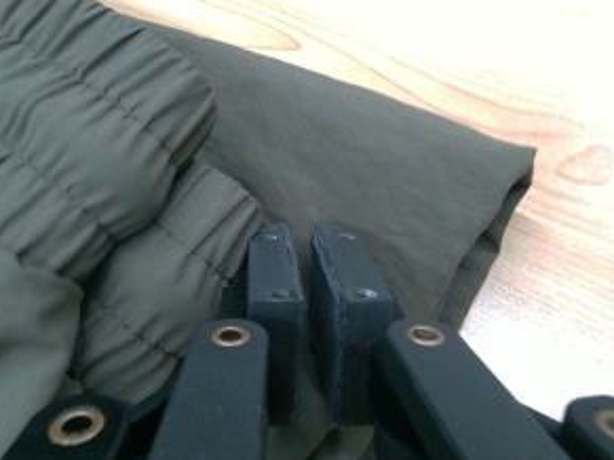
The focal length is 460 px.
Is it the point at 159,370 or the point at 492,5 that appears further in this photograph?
the point at 492,5

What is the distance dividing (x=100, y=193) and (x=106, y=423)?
0.082 metres

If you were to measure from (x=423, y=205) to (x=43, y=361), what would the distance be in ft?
0.318

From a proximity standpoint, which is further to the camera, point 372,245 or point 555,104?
point 555,104

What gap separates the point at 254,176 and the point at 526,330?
3.33 inches

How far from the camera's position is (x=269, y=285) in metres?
0.083

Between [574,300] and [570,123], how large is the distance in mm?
55

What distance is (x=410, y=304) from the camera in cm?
10.1

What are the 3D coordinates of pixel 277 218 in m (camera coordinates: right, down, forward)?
(-0.009, -0.003, 0.130)

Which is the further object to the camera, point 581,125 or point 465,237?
point 581,125

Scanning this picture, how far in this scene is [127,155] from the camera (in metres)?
0.121

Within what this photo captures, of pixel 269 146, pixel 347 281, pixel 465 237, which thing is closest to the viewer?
pixel 347 281

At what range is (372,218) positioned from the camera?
0.117 meters

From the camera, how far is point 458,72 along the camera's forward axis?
160 millimetres

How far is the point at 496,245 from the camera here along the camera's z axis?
4.39 inches

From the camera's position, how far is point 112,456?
0.049 meters

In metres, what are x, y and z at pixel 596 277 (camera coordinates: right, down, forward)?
(0.074, 0.012, 0.124)

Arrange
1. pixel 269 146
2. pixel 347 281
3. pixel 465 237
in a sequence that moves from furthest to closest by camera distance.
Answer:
pixel 269 146
pixel 465 237
pixel 347 281

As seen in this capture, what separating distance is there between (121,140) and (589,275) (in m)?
0.128

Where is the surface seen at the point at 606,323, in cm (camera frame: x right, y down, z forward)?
(7.3, 2.3, 11.9)

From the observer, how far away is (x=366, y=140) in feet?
0.411

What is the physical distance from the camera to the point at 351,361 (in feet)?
0.264

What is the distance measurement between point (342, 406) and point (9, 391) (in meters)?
0.074
